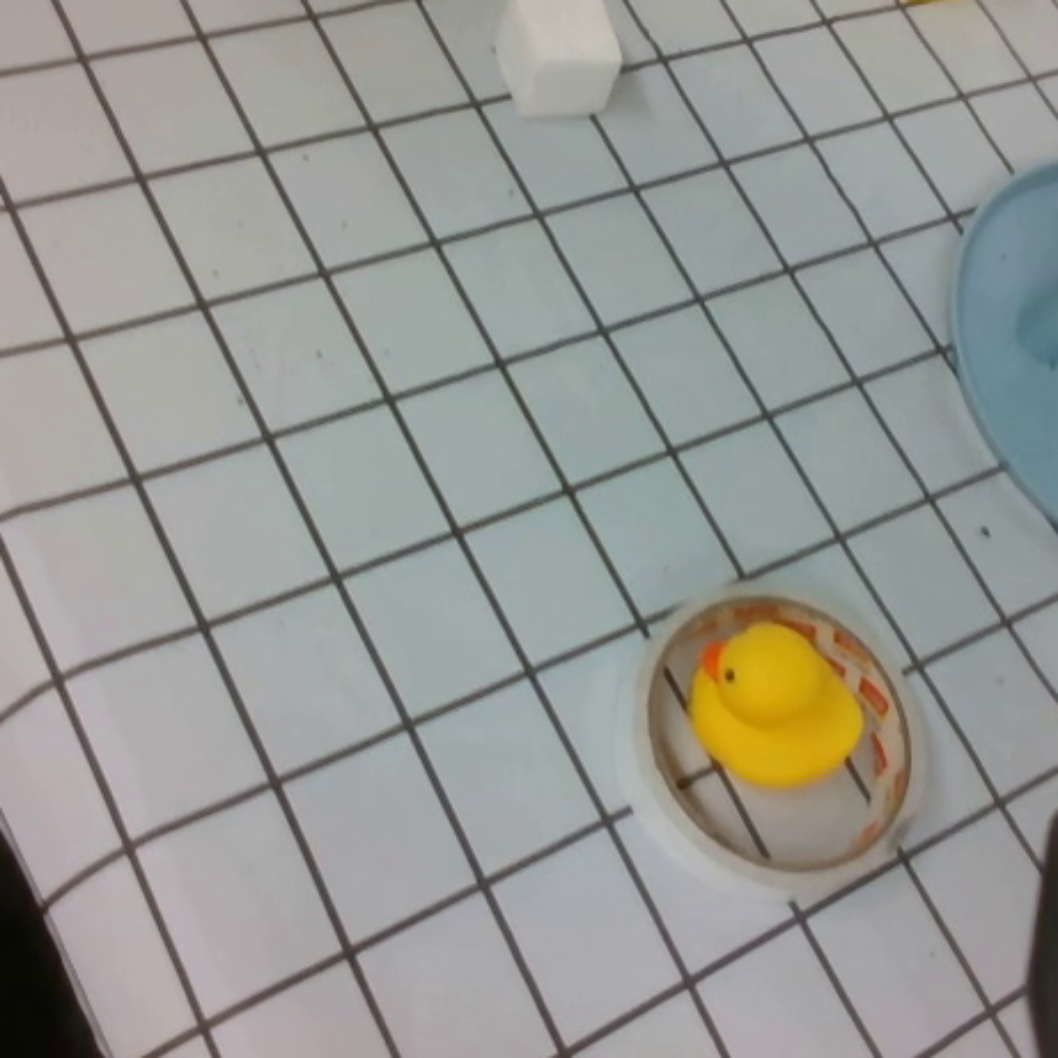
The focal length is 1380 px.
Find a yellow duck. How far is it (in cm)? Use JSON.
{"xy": [774, 714], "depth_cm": 36.7}
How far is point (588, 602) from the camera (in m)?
0.395
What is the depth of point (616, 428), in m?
0.421
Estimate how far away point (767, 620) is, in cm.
39.9
